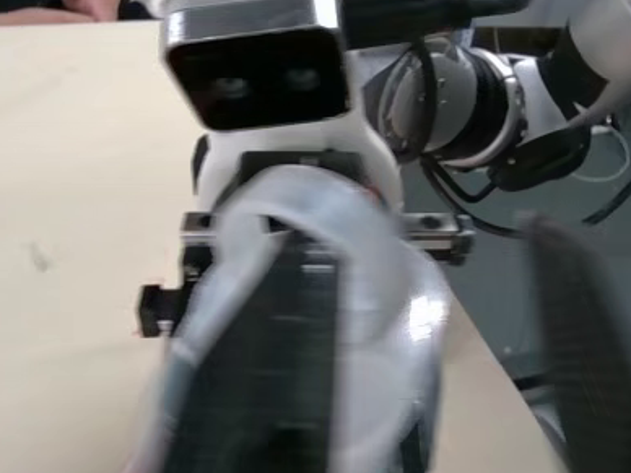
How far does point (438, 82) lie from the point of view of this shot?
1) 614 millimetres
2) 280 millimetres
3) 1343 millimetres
2
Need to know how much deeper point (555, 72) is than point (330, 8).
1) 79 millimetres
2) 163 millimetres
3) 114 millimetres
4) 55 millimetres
2
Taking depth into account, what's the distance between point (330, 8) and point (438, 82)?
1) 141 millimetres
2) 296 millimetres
1
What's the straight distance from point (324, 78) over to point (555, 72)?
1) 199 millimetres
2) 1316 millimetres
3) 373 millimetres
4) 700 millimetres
1
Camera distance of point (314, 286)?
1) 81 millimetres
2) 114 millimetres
1
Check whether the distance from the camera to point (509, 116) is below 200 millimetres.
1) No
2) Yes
1
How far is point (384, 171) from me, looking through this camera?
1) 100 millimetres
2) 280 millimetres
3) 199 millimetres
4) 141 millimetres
3
